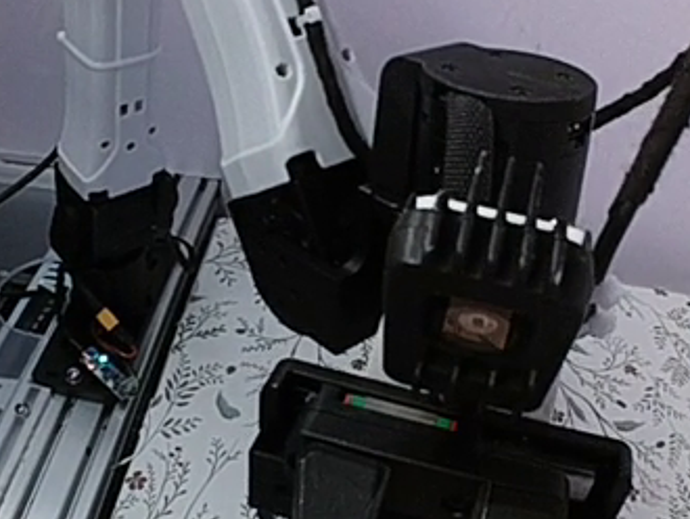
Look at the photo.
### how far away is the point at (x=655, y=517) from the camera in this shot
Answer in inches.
19.0in.

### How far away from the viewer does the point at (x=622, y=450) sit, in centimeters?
17.4cm.

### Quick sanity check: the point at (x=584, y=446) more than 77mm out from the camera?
Yep.

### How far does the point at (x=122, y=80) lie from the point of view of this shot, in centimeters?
39.8cm.

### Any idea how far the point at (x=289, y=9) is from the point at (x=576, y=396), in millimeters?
425mm.

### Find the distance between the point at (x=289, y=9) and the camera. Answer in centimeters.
27.9cm.

